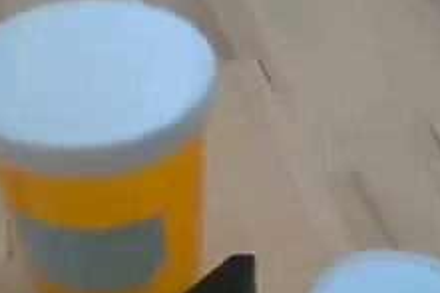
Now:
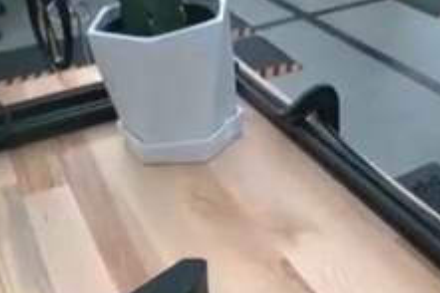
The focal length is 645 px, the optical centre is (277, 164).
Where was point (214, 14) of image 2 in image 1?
out of view
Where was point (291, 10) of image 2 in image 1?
out of view
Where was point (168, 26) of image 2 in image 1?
out of view
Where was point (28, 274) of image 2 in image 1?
out of view
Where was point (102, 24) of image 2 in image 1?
out of view
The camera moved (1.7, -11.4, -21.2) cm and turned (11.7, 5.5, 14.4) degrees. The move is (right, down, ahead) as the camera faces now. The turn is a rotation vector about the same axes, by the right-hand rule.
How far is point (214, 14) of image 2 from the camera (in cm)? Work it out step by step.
Same point in image 1: out of view, so can't triangulate
Estimated depth ≈ 65.4 cm
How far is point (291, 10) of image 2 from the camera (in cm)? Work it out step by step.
Same point in image 1: out of view, so can't triangulate
Estimated depth ≈ 372.7 cm
